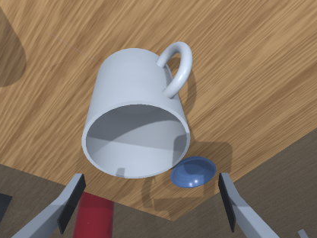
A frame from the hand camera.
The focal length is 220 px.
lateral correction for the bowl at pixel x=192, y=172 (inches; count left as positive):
-2.0
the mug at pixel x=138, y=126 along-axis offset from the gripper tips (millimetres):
134
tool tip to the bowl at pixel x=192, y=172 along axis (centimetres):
20.0
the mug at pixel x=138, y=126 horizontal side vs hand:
left
